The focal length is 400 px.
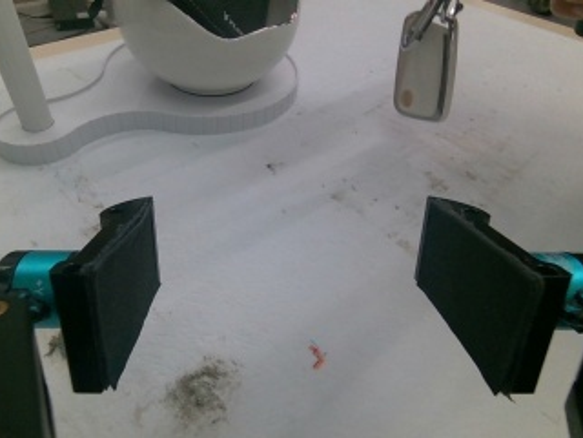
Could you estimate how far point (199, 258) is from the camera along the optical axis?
0.213m

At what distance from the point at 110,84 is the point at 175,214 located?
146 millimetres

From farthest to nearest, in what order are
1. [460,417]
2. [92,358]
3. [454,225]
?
[460,417] → [454,225] → [92,358]

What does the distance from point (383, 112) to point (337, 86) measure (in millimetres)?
52

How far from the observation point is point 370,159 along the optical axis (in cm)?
29.6

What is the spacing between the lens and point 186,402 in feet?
0.528

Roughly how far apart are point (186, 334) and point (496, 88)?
38.0 cm

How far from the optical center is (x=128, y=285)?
8.2 cm

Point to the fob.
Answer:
(425, 68)

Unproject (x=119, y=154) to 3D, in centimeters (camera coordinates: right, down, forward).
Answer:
(-11.9, -4.5, 26.4)

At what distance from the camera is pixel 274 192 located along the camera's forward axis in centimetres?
25.8

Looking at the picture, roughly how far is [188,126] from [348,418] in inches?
8.55

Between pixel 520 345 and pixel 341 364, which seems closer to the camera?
pixel 520 345

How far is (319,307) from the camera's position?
20.3 centimetres

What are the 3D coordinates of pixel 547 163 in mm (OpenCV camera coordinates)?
(196, -43, 322)

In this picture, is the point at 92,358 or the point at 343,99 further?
the point at 343,99

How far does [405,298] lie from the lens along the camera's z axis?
0.214 metres

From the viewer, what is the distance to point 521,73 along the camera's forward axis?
1.435 feet
